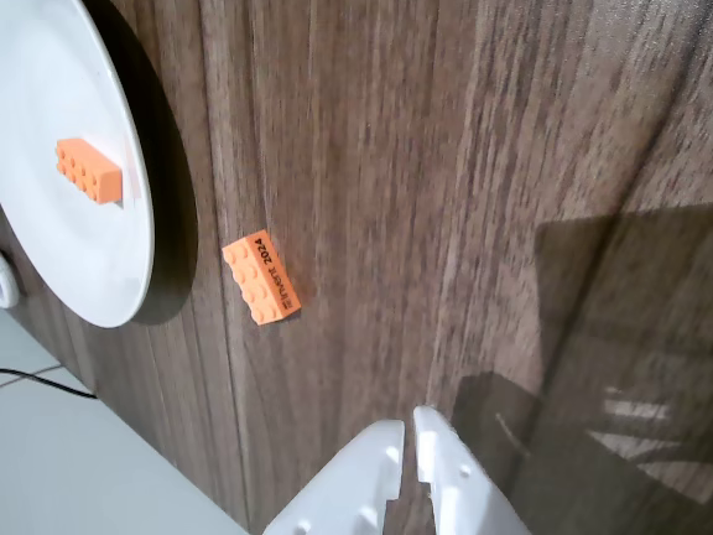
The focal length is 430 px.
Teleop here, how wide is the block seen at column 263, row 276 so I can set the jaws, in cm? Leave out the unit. 2.0
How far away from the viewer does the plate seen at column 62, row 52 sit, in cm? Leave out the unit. 20.6
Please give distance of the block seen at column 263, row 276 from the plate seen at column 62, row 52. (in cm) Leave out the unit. 15.6
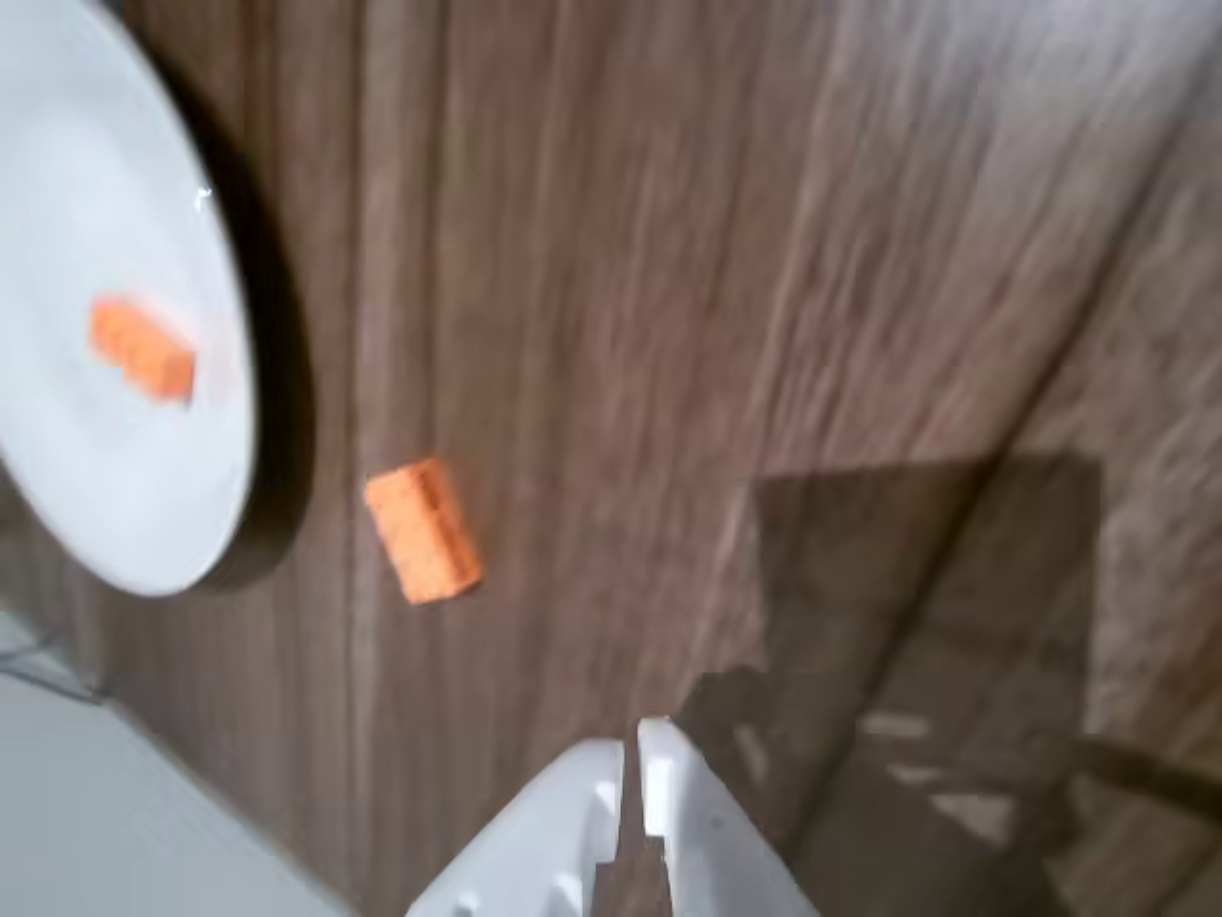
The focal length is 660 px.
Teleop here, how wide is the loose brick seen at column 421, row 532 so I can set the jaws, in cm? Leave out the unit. 2.2
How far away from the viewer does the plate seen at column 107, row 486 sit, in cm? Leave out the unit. 25.6
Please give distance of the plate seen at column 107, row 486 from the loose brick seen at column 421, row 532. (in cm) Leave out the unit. 16.5
